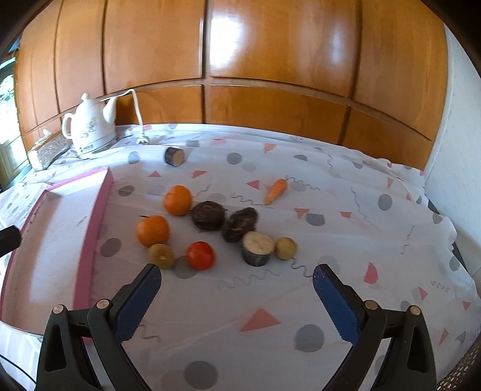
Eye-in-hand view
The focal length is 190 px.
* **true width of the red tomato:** 30 mm
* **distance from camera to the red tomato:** 177 mm
